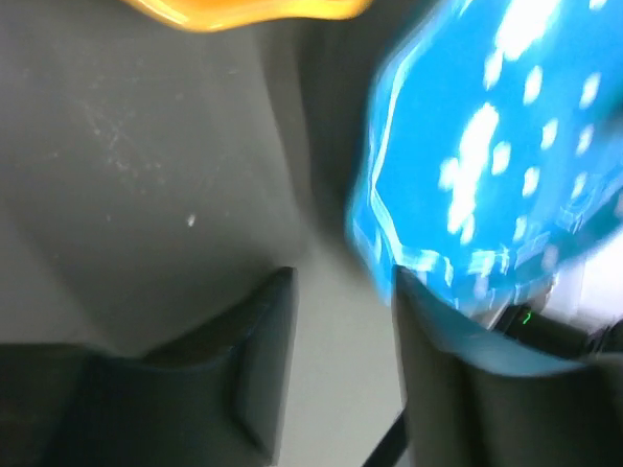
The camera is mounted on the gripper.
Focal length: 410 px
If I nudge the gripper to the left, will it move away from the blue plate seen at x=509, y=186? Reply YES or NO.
YES

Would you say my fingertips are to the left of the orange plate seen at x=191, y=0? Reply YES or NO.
NO

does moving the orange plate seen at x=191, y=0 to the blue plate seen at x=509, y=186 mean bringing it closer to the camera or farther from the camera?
farther

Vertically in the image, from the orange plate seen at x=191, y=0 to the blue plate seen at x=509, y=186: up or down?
down

